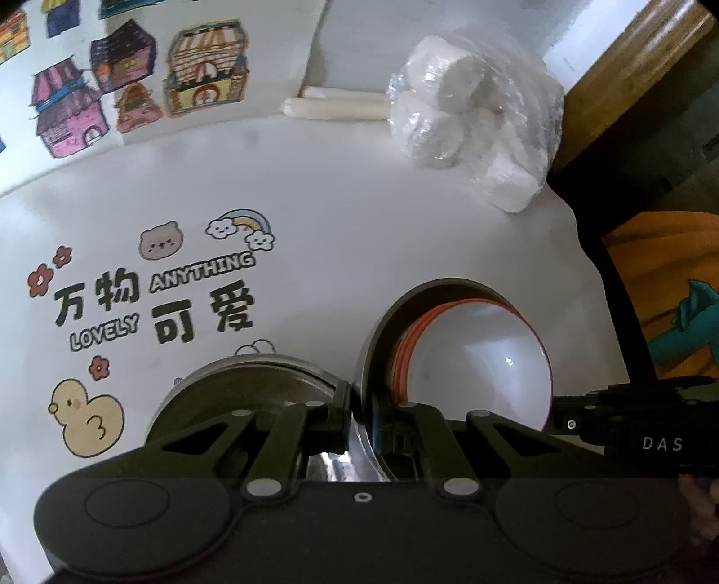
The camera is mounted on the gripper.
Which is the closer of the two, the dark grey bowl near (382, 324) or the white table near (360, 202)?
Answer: dark grey bowl
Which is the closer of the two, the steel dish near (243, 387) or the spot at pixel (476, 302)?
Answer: spot at pixel (476, 302)
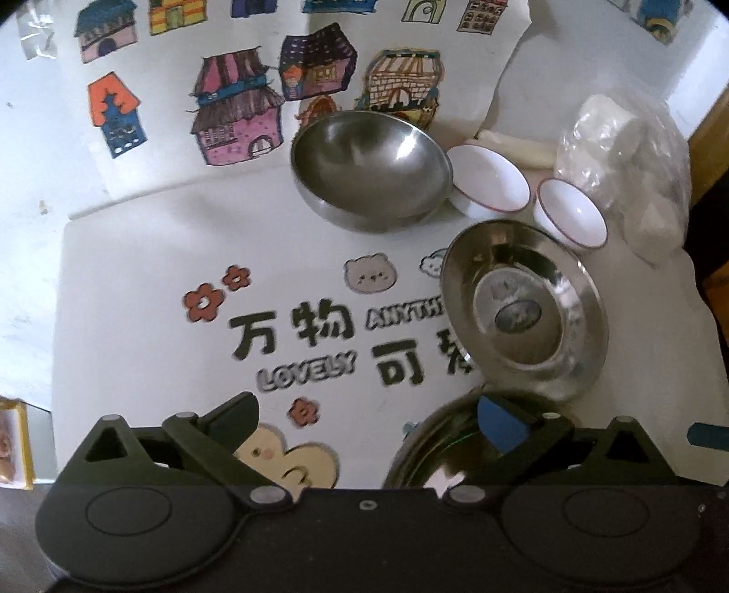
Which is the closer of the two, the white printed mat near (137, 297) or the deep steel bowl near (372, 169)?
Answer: white printed mat
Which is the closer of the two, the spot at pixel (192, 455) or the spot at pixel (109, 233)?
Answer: spot at pixel (192, 455)
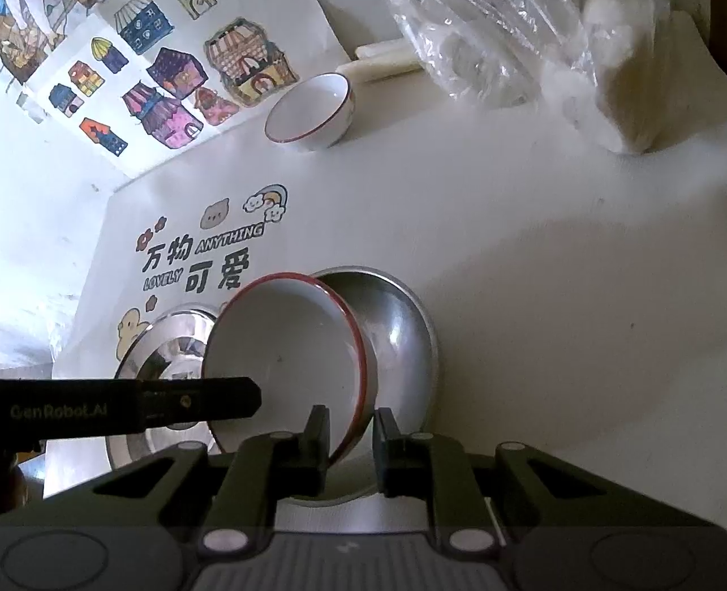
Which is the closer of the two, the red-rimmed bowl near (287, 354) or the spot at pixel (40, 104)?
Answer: red-rimmed bowl near (287, 354)
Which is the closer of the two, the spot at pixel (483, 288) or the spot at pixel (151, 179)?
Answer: spot at pixel (483, 288)
